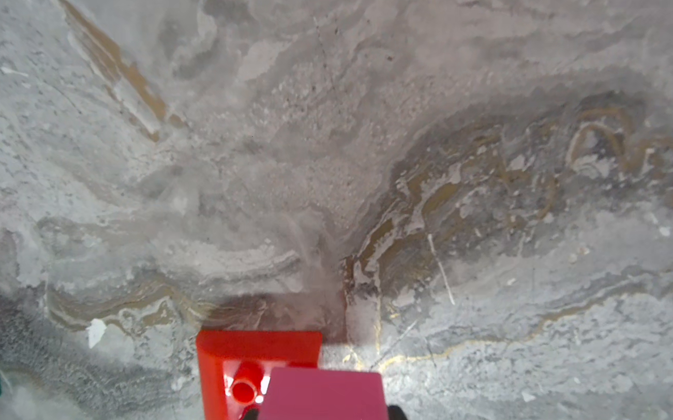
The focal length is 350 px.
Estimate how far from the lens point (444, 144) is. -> I'd say 12.0 cm.
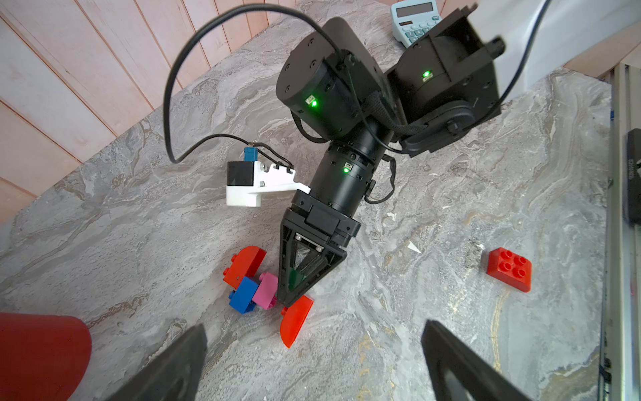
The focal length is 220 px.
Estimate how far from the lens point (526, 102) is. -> I'd say 43.6 cm.
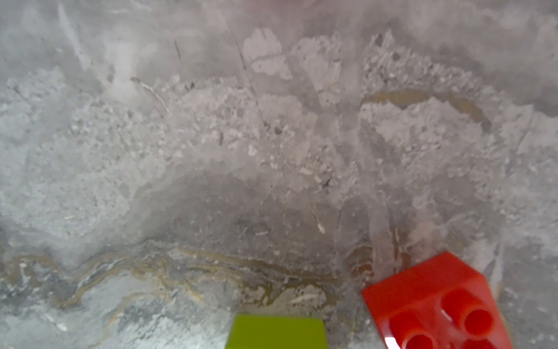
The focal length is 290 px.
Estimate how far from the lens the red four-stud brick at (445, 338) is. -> I'd say 8.1 cm.
